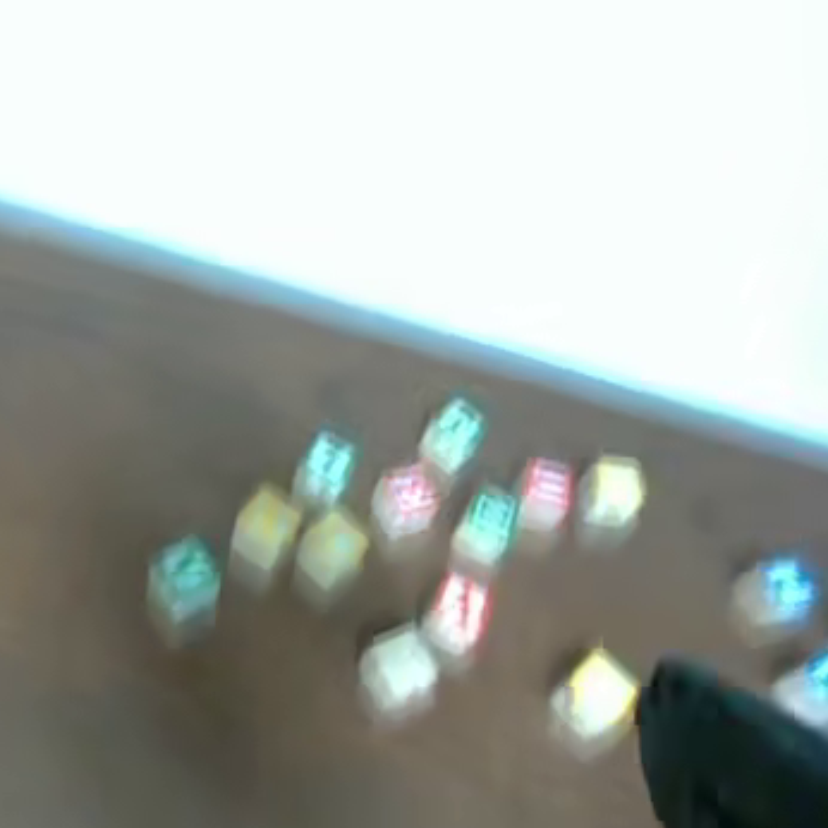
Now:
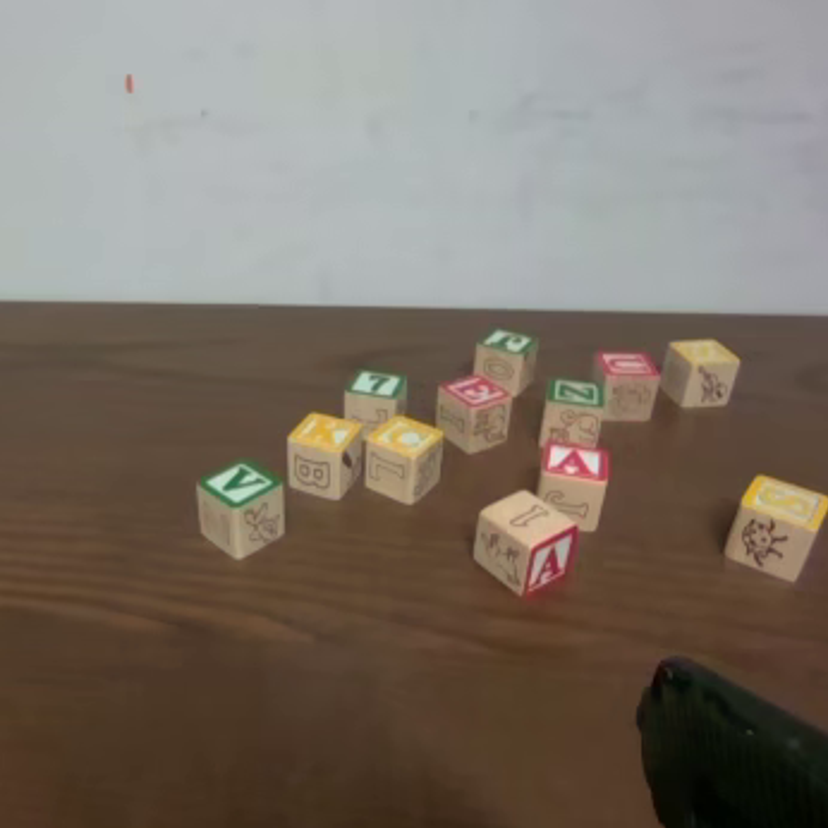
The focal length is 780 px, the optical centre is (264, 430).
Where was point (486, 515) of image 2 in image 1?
[373, 650]
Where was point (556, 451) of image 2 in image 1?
[453, 583]
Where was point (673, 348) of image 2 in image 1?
[596, 471]
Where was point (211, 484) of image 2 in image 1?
[163, 566]
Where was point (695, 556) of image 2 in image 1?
[523, 701]
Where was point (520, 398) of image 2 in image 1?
[452, 481]
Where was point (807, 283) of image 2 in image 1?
[746, 406]
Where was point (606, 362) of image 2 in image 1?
[533, 478]
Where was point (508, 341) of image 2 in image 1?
[458, 428]
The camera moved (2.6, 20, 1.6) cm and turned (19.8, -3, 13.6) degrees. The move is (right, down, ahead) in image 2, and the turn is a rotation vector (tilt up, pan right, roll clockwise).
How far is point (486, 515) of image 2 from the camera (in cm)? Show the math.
In image 1: (373, 650)
Lens distortion: small
Corrected for the turn = (373, 650) rotated by (-19.8, 3, -13.6) degrees = (532, 943)
Parallax in y = 943 - 515 = 428 px
Pixels from centre = 943 - 430 = 513 px
Depth = (focal length · move down - pixels from centre · move ahead) / parallax = (780 · 20 - 513 · 1.6) / 428 = (15600 - 820.8) / 428 = 14779.2 / 428 = 34.5 cm
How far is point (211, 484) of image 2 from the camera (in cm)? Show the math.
In image 1: (163, 566)
Lens distortion: small
Corrected for the turn = (163, 566) rotated by (-19.8, 3, -13.6) degrees = (268, 890)
Parallax in y = 890 - 484 = 406 px
Pixels from centre = 890 - 430 = 460 px
Depth = (focal length · move down - pixels from centre · move ahead) / parallax = (780 · 20 - 460 · 1.6) / 406 = (15600 - 736) / 406 = 14864 / 406 = 36.6 cm
